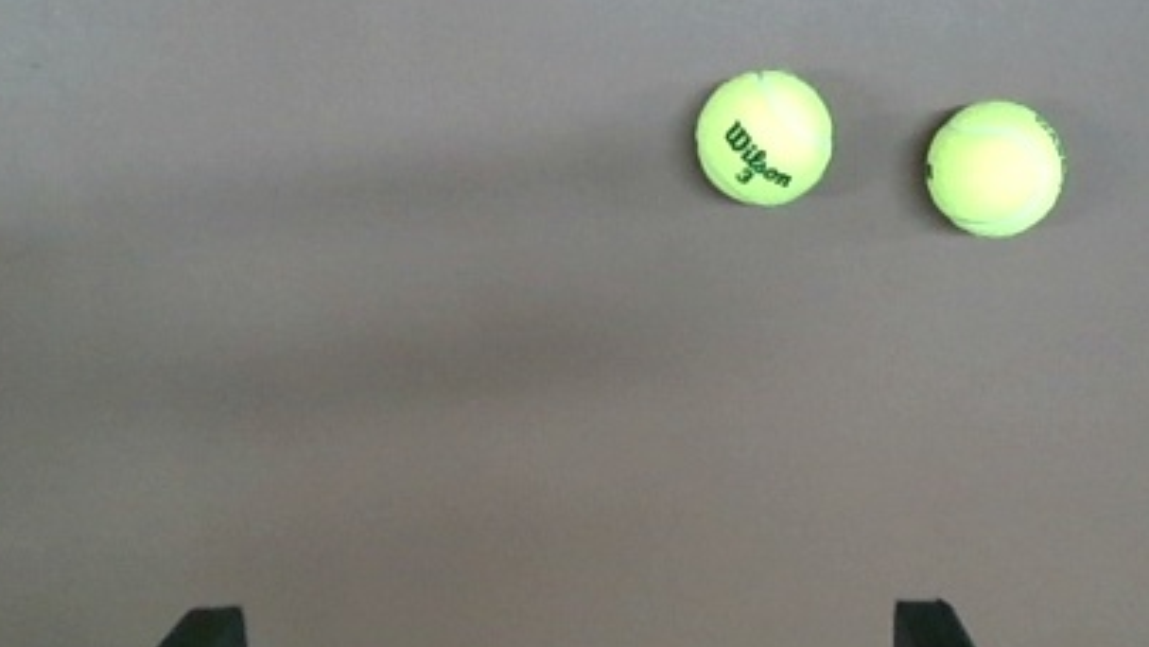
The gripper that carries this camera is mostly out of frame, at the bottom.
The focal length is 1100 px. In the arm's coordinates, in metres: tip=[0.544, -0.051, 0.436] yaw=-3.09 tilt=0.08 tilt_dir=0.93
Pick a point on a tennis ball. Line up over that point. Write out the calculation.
Tennis ball: at (767, 126)
Where the gripper would land: (658, 190)
Offset right in the image ≈ 0.055 m
Offset up in the image ≈ 0.039 m
Image right, in the arm's axes = (cos(yaw), sin(yaw)) = (cos(-3.09), sin(-3.09)) = (-0.999, -0.052)
Image up, in the arm's axes = (-sin(yaw), cos(yaw)) = (0.052, -0.999)
Move = offset right · image right + offset up · image up = 0.055 · (-0.999, -0.052) + 0.039 · (0.052, -0.999) = (-0.053, -0.042) m
Goal = tip + move = (0.544, -0.051) + (-0.053, -0.042) = (0.491, -0.093) m
Distance to move = √((-0.053)² + (-0.042)²) = 0.068 m
Lined up to begin with (within 0.02 m)? 0.068 ≥ 0.02, so no
